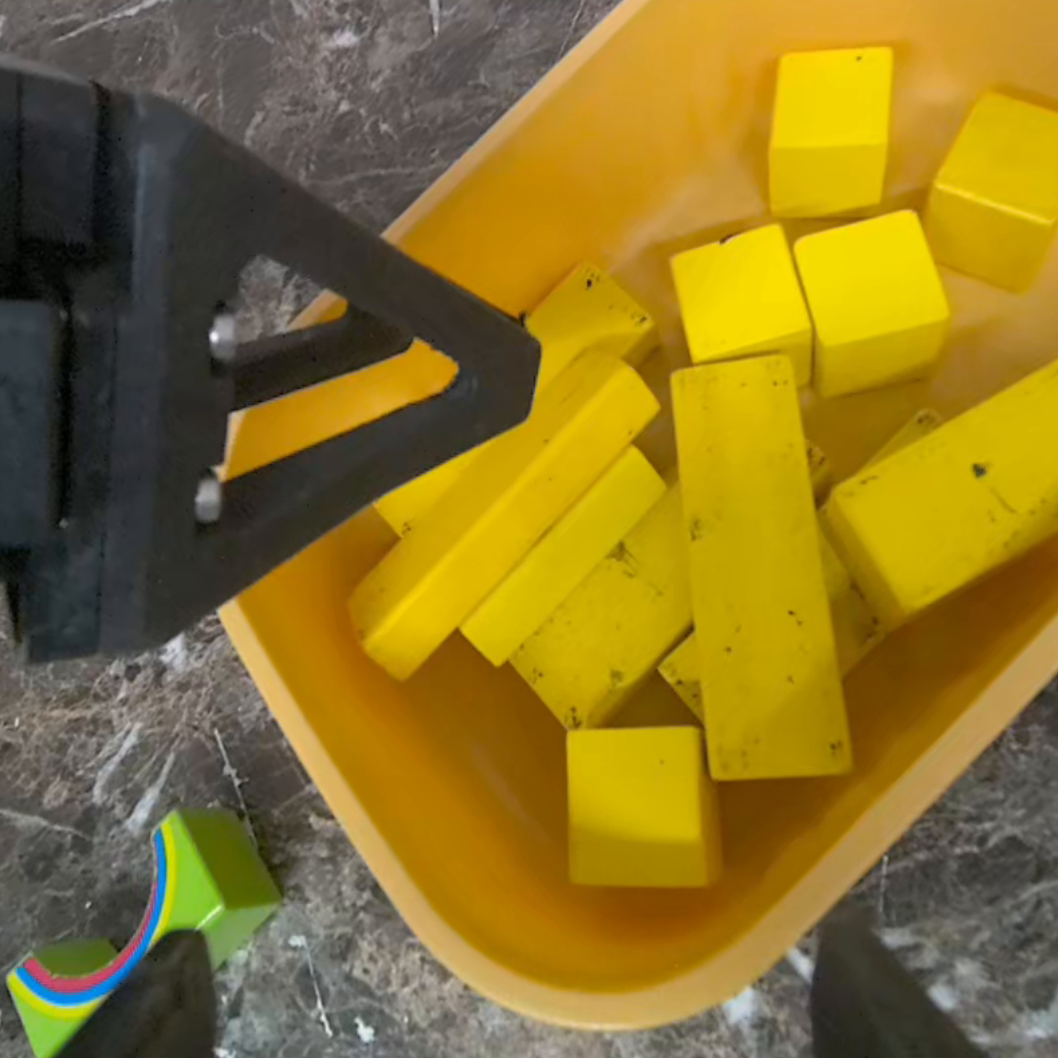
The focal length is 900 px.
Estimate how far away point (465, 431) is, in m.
0.154
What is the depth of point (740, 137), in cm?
27.5
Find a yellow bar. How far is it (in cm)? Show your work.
Position in the image: (743, 455)
Edge pixels: (737, 361), (781, 777)
Apparent size = √((781 - 737)² + (777 - 361)²) = 418 px
Physical size ≈ 9.0 cm
Depth = focal length · physical size / apparent size = 900 · 9.0 / 418 = 19.4 cm
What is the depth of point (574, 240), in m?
0.263
